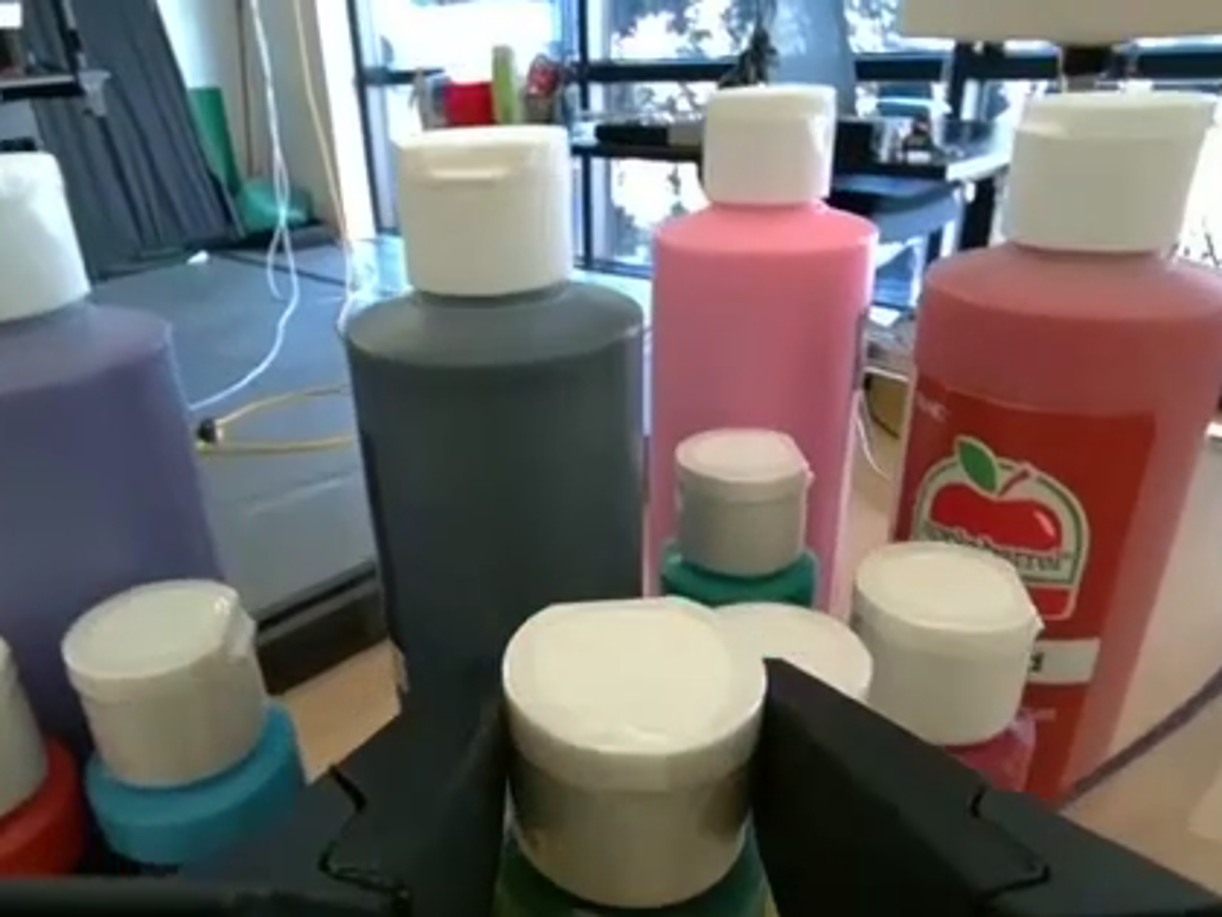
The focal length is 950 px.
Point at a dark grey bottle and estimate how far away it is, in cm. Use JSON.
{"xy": [498, 376], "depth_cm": 14.0}
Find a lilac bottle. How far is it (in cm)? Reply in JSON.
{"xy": [18, 406], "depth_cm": 14.3}
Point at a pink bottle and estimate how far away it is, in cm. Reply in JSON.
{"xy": [1080, 330], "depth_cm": 14.6}
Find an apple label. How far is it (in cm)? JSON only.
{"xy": [1022, 478], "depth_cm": 15.8}
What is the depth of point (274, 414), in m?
2.887
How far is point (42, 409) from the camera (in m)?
0.144
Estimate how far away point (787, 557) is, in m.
0.189
